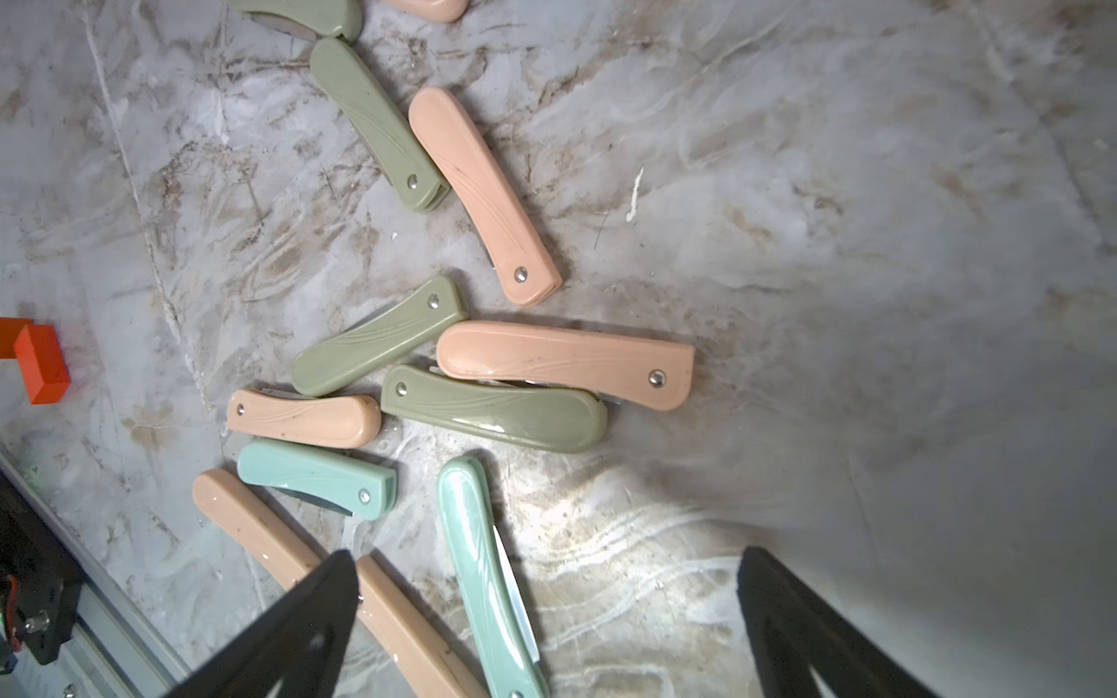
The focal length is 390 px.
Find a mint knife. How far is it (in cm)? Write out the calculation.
Location: (482, 574)
Edge pixels: (460, 590), (513, 574)
Span in the image = sqrt((513 - 460)^2 + (590 - 574)^2) = 55 px
True span ≈ 2.2 cm
Distance = focal length * true span / span in the image = 390 * 2.2 / 55 = 15.6 cm
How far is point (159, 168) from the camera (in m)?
0.248
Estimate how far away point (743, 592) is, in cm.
9.4
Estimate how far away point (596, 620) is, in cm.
14.5
